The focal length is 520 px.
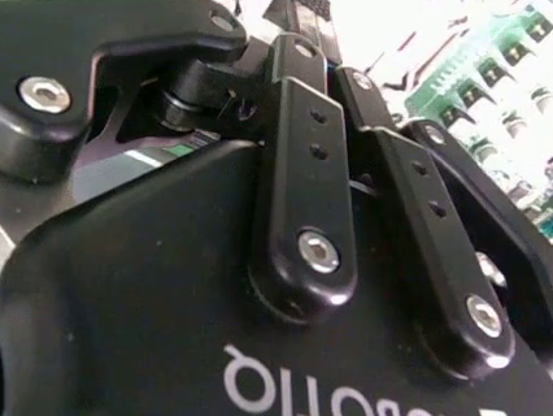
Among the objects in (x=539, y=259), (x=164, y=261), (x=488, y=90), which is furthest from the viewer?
(x=488, y=90)

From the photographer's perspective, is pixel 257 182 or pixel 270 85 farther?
pixel 270 85

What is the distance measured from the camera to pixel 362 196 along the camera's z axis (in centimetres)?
9.1

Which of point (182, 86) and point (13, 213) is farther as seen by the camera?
point (182, 86)

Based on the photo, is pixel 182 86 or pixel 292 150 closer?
pixel 292 150

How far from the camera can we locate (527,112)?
0.207 m

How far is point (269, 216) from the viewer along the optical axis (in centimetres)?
6.7

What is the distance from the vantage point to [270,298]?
0.062m

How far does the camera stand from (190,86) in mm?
102

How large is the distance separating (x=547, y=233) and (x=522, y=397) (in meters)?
0.203

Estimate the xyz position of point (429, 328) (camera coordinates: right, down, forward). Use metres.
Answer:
(0.020, 0.016, 0.070)

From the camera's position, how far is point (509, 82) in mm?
191

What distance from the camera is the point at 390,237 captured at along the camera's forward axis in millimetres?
85

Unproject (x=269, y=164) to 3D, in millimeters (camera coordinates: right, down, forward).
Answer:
(-1, -7, 78)

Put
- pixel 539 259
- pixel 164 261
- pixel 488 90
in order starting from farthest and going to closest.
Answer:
1. pixel 488 90
2. pixel 539 259
3. pixel 164 261

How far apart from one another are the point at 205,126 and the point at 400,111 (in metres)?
0.114

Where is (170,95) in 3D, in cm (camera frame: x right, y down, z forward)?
(-2.1, -2.3, 10.3)

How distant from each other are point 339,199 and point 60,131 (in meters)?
0.040

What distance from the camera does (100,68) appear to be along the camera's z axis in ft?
0.270

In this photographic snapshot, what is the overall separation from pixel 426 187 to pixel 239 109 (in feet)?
0.137

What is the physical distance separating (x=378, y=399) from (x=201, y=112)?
0.067 meters

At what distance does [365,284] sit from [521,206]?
19.4cm

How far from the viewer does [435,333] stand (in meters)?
0.069
